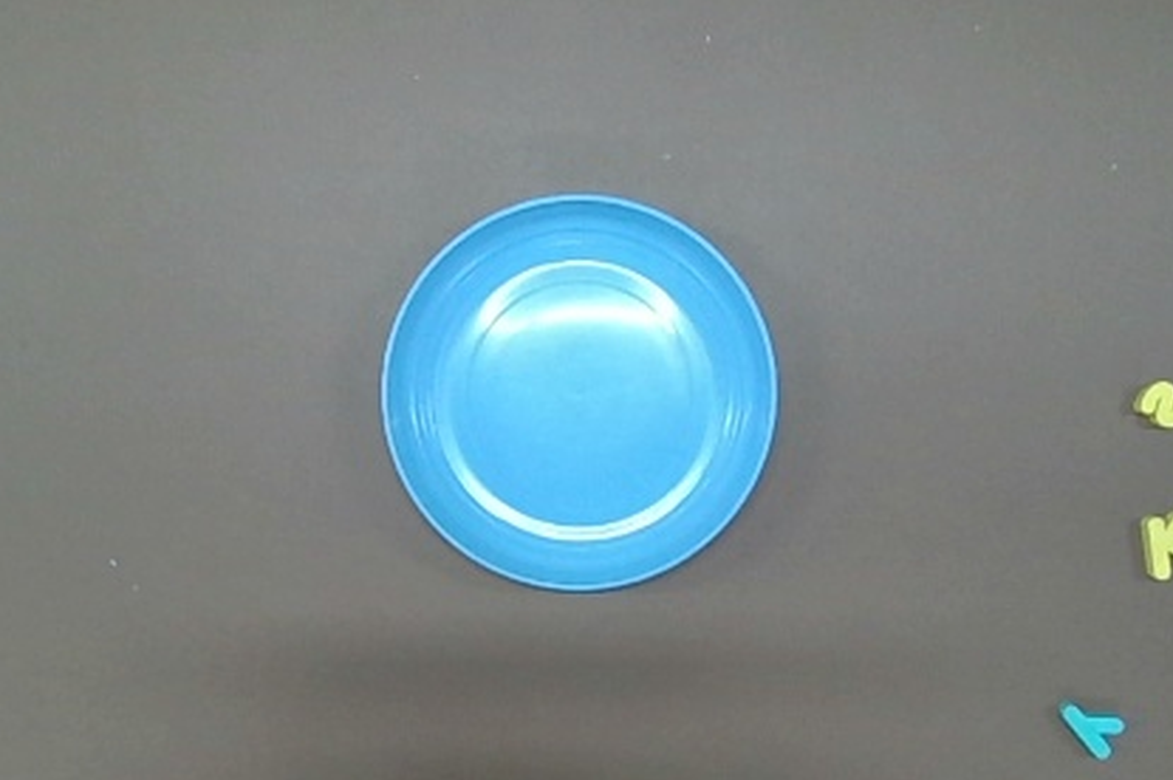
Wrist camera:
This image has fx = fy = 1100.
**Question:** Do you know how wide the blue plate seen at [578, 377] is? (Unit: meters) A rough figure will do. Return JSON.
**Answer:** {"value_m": 0.20}

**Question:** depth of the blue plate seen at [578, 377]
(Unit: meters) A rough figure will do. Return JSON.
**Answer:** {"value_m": 0.56}

